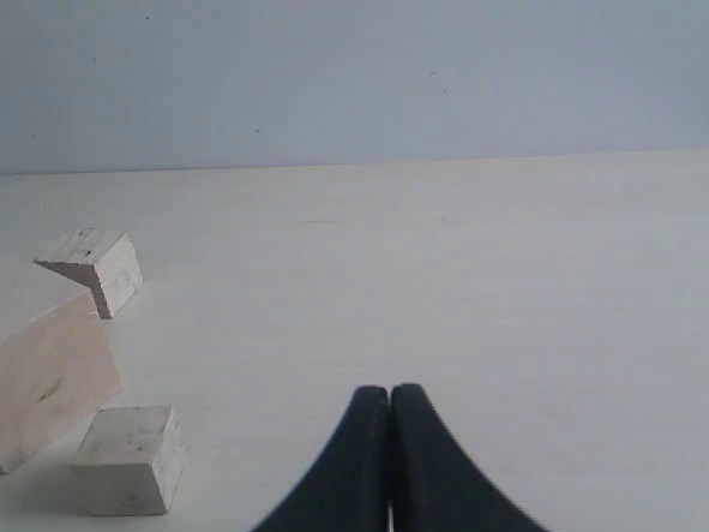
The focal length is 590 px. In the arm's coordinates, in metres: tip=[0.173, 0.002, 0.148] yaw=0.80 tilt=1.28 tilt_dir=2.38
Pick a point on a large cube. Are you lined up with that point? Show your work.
Large cube: pixel (48, 374)
Where the gripper would land, going straight down: below the image
Gap right in the image ≈ -0.189 m
Gap up in the image ≈ 0.158 m
Image right, in the arm's axes = (cos(yaw), sin(yaw)) = (cos(0.80), sin(0.80)) = (0.697, 0.717)
Image up, in the arm's axes = (-sin(yaw), cos(yaw)) = (-0.717, 0.697)
Move = gap right × image right + gap up × image up = -0.189 × (0.697, 0.717) + 0.158 × (-0.717, 0.697) = (-0.245, -0.025) m
New position = tip + move = (0.173, 0.002) + (-0.245, -0.025) = (-0.072, -0.023) m
Length of the move = √((-0.245)² + (-0.025)²) = 0.246 m
Lined up (within 0.02 m)? 0.246 ≥ 0.02, so no
